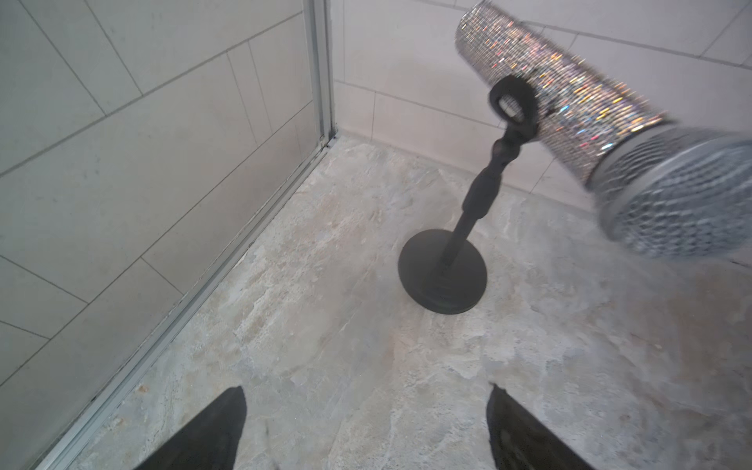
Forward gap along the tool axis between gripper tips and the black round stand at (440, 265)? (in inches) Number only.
8.8
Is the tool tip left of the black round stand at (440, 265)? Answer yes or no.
yes
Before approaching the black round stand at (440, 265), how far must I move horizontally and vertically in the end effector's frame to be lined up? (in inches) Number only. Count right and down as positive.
[3.7, 3.2]
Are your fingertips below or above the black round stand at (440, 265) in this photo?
below
